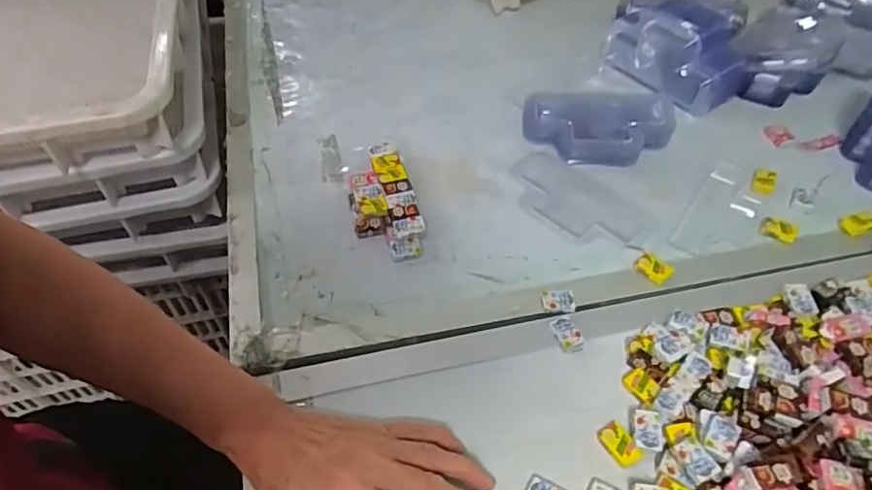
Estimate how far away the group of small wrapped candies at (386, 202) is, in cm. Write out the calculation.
Edges: (373, 146), (411, 259)
True size: about 10.7 cm
Size in the image = sqrt((411 - 373)^2 + (259 - 146)^2) = 119 px
Focal length: about 570 px
Distance from the camera = focal length * true size / size in the image = 570 * 10.7 / 119 = 51.3 cm
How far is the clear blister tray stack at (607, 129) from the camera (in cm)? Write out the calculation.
Edges: (522, 128), (675, 128)
True size: about 14.9 cm
Size in the image = 675 - 522 = 153 px
Distance from the camera = focal length * true size / size in the image = 570 * 14.9 / 153 = 55.5 cm
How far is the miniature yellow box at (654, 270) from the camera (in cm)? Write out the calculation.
Edges: (637, 258), (668, 278)
True size: about 3.1 cm
Size in the image = sqrt((668 - 637)^2 + (278 - 258)^2) = 37 px
Distance from the camera = focal length * true size / size in the image = 570 * 3.1 / 37 = 47.8 cm
